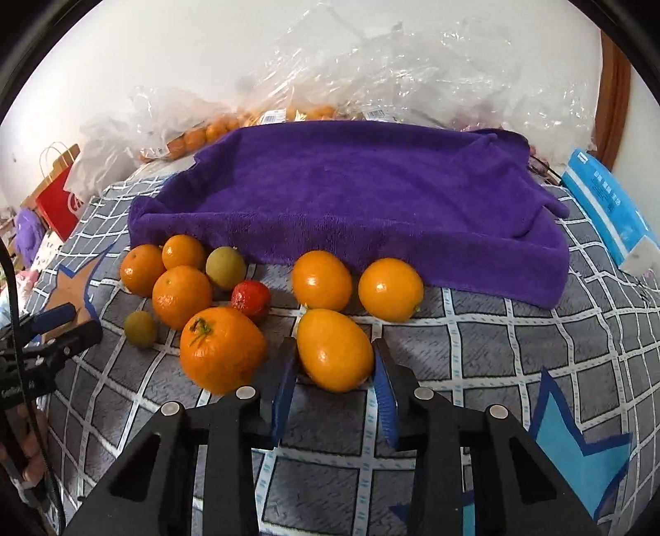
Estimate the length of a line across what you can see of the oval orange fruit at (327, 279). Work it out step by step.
Physical size ≈ 3.2 cm
Edge pixels: (291, 277), (352, 282)
Size in the image = √((352 − 291)² + (282 − 277)²) = 61 px
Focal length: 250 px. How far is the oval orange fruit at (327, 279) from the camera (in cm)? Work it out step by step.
Distance from the camera = focal length × physical size / size in the image = 250 × 3.2 / 61 = 13.1 cm
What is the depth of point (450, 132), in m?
0.240
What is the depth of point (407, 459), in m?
0.087
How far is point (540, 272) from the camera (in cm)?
11.7
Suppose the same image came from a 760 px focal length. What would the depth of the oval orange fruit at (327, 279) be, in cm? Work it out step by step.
Distance from the camera = focal length × physical size / size in the image = 760 × 3.2 / 61 = 39.9 cm
